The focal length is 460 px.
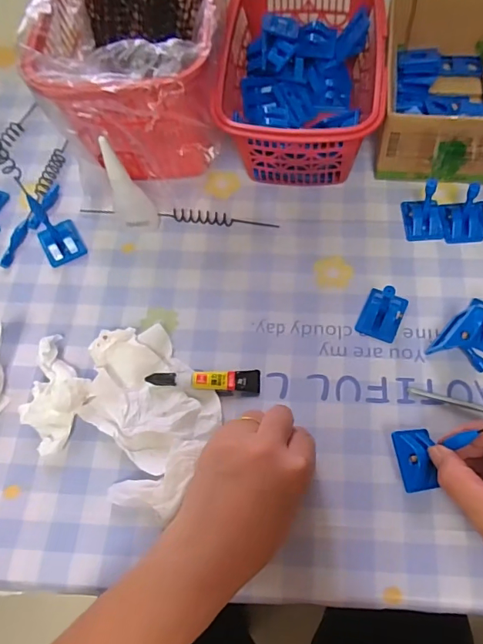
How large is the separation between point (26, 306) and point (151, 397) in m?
0.153

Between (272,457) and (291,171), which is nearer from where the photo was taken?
(272,457)

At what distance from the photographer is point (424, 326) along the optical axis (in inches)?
14.87

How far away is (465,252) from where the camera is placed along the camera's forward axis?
1.334 ft

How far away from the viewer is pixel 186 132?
42.8 cm

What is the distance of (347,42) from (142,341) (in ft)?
1.225

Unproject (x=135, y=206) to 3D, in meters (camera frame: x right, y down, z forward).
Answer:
(-0.092, -0.099, 0.439)

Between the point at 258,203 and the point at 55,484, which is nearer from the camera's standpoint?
the point at 55,484

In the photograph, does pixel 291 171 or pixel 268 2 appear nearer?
pixel 291 171

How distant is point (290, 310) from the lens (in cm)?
40.2

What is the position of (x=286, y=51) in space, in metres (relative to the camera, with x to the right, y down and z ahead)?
(0.047, -0.260, 0.486)

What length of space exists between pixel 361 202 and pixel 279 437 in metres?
0.272

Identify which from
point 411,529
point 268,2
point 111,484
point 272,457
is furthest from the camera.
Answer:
point 268,2

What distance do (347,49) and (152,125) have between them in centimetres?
22.9

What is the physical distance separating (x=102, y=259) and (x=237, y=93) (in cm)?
20.9

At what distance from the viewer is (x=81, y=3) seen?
19.35 inches

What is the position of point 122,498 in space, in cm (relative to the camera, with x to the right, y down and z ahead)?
(-8.6, 13.0, 32.9)

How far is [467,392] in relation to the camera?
0.342 meters

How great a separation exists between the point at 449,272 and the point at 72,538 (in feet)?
1.227

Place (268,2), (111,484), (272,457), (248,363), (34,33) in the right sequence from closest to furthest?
(272,457) < (111,484) < (248,363) < (34,33) < (268,2)

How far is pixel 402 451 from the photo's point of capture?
30.6 cm

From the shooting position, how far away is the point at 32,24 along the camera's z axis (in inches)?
16.85

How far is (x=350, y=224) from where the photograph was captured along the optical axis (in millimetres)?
441
